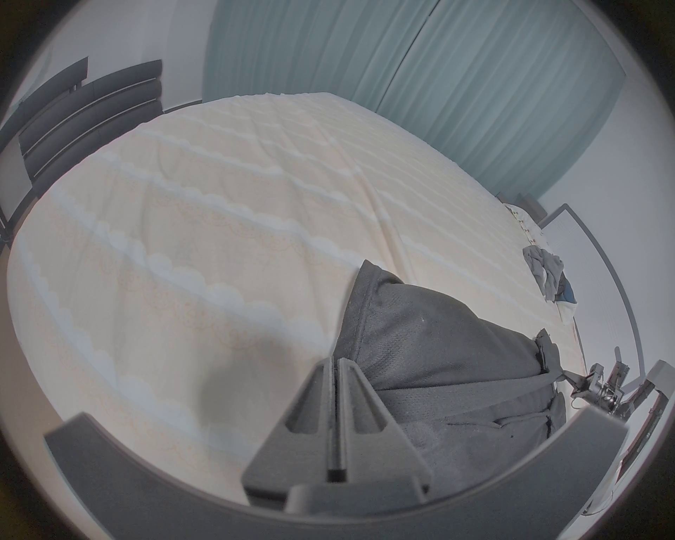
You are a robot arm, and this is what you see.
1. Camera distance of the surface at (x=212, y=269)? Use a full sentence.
Relative to the camera, the surface at (x=212, y=269) sits at a depth of 112 millimetres.
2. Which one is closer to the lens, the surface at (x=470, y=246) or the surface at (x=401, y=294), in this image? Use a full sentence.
Weighing the surface at (x=470, y=246) against the surface at (x=401, y=294) for camera distance, the nearer is the surface at (x=401, y=294).
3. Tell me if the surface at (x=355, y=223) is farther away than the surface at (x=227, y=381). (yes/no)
Yes
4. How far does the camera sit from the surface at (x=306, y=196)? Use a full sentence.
The surface at (x=306, y=196) lies at roughly 188 millimetres from the camera.
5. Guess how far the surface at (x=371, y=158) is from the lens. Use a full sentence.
In this image, the depth of the surface at (x=371, y=158) is roughly 328 millimetres.
